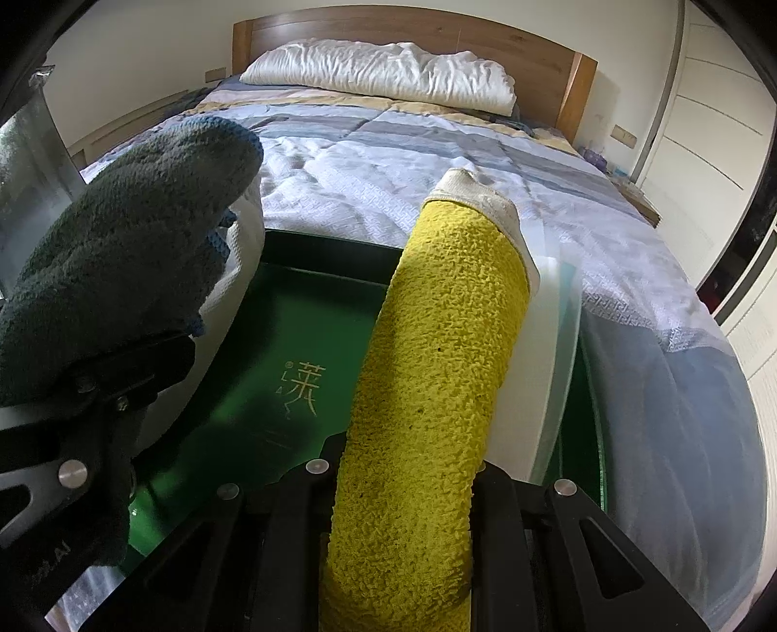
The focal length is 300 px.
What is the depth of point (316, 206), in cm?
25.3
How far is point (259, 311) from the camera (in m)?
0.174
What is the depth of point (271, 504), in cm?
6.5
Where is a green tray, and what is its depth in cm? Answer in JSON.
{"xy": [276, 389], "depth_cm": 14.5}
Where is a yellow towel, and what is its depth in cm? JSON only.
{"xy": [397, 565], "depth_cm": 5.4}
